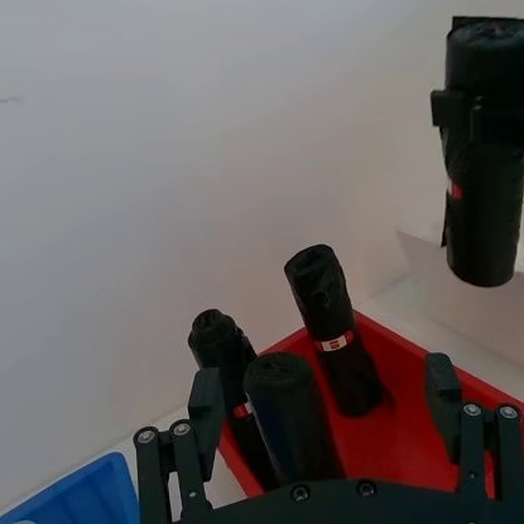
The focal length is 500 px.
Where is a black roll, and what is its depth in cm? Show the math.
Pixel: (289, 412)
Edges: (259, 429), (323, 409)
Span in pixels = √((323 − 259)² + (429 − 409)²) = 67 px
Physical span ≈ 3.8 cm
Distance = focal length × physical span / span in pixels = 500 × 3.8 / 67 = 28.4 cm
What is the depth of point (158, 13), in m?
0.46
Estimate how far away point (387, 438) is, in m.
0.42
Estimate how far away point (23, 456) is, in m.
0.47
